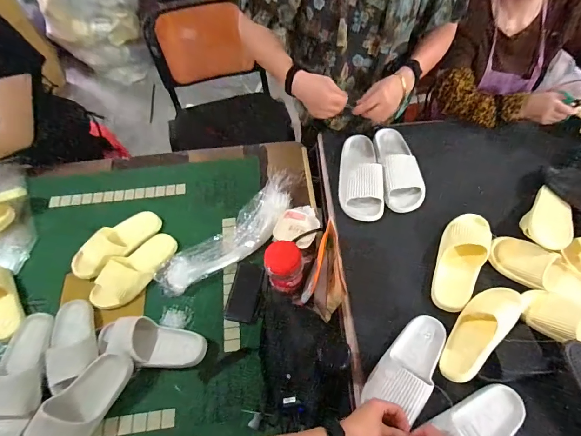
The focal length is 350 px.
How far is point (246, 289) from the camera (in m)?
0.90
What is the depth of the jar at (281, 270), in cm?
86.2
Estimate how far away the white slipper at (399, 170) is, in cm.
95.2
